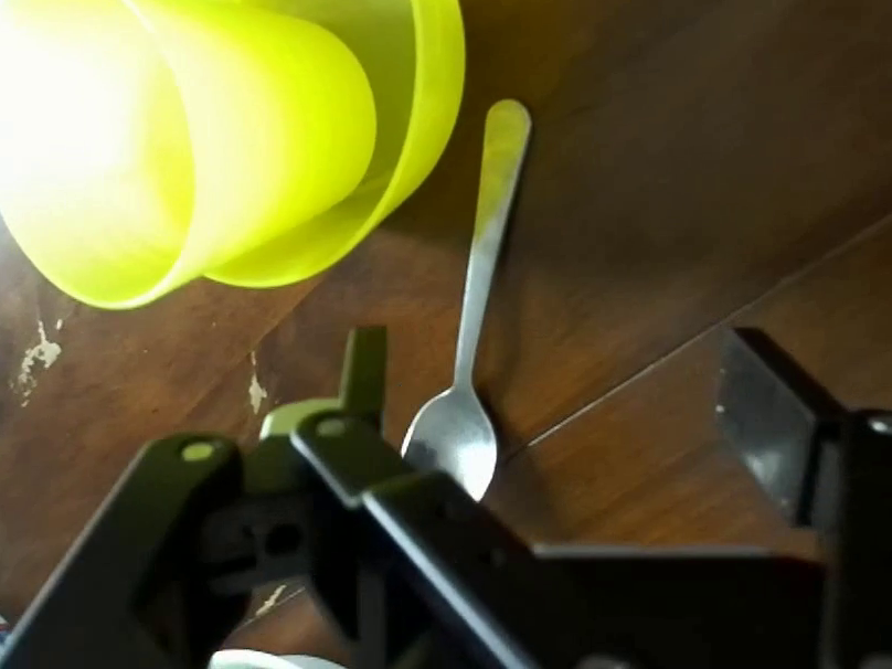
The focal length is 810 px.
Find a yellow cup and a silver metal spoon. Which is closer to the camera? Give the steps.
Yellow cup: at (198, 154), depth ≈ 16.5 cm
Silver metal spoon: at (448, 444), depth ≈ 25.6 cm
Comparison: 16.5 < 25.6
Answer: yellow cup
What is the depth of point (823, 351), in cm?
19.6
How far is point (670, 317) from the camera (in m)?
0.214
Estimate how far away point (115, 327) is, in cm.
33.4
